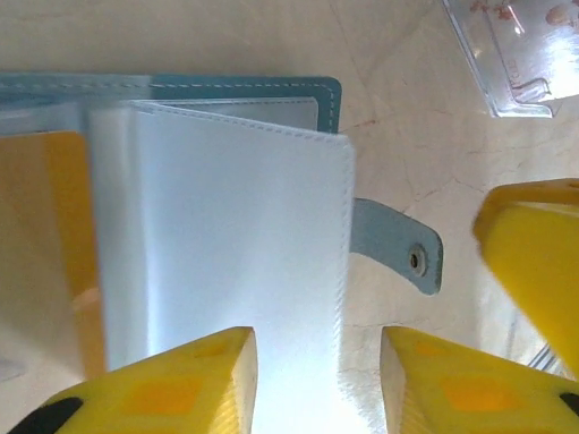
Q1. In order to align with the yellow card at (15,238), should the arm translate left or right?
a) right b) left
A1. b)

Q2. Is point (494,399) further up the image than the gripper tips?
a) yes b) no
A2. b)

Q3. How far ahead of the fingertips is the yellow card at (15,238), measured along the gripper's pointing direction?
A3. 9 millimetres.

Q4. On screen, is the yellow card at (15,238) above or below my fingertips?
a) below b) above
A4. b)

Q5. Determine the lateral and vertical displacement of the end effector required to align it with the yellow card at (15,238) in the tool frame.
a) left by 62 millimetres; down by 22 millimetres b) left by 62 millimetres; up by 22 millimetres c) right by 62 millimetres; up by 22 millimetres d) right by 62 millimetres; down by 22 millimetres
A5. b)

